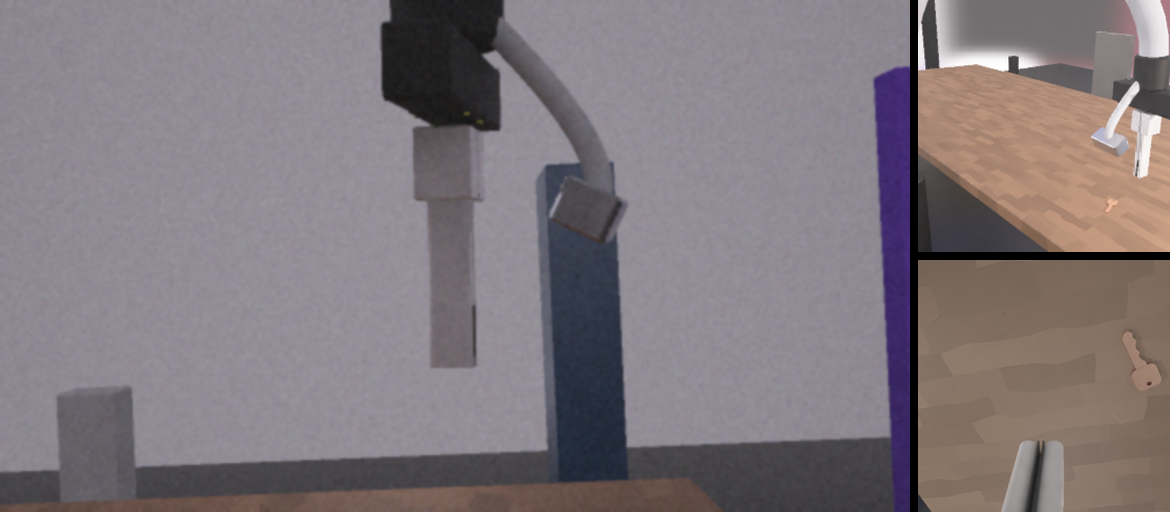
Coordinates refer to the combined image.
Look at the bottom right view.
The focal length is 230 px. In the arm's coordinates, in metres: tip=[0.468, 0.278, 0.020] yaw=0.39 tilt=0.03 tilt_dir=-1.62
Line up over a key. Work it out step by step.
Key: pixel (1140, 365)
Spot straight below the gripper: (1057, 362)
Offset right in the image ≈ 0.065 m
Offset up in the image ≈ -0.002 m
Image right, in the arm's axes = (cos(yaw), sin(yaw)) = (cos(0.39), sin(0.39)) = (0.925, 0.380)
Image up, in the arm's axes = (-sin(yaw), cos(yaw)) = (-0.380, 0.925)
Move = offset right × image right + offset up × image up = 0.065 × (0.925, 0.380) + (-0.002) × (-0.380, 0.925) = (0.061, 0.023) m
New position = tip + move = (0.468, 0.278) + (0.061, 0.023) = (0.529, 0.301) m
Distance to move = √(0.061² + 0.023²) = 0.065 m
Lined up to begin with (within 0.02 m)? 0.065 ≥ 0.02, so no
